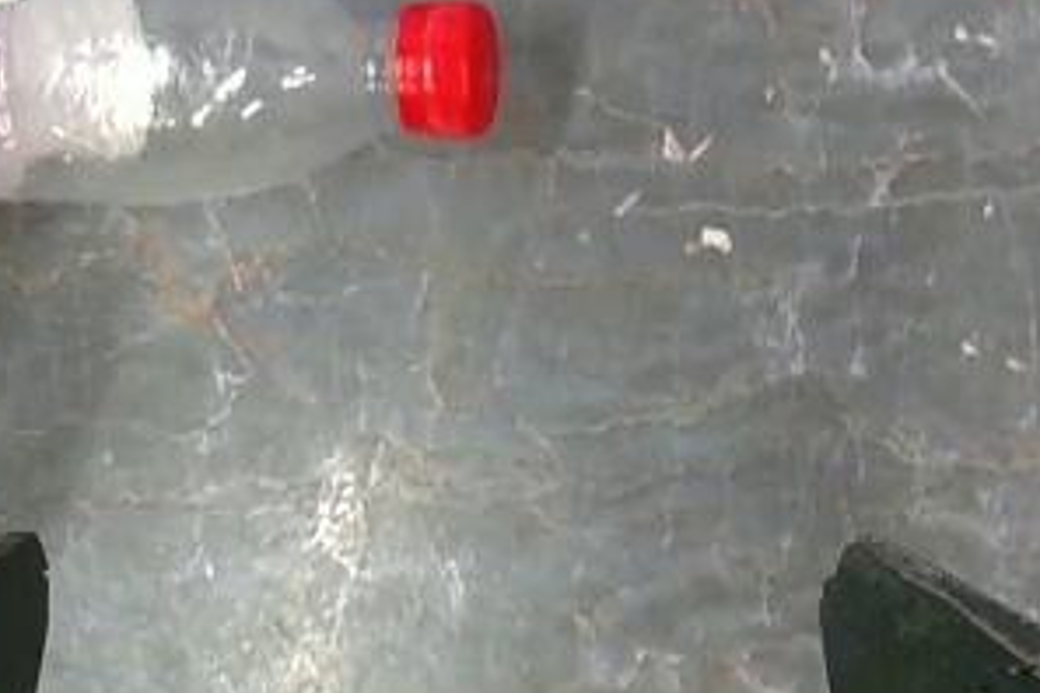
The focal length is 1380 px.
(1) Pick the item nearer the photo's right edge: the red cap near (x=442, y=36) or the bottle near (x=47, y=71)?
Solution: the red cap
(2) Which way does the red cap near (x=442, y=36) slide in the picture if it's pulled toward the bottle near (x=47, y=71), right or left?
Solution: left
(3) Suppose the bottle near (x=47, y=71) gets the label 'smaller item' and the red cap near (x=442, y=36) gets 'larger item'. Is that labeling mistaken?
Solution: yes
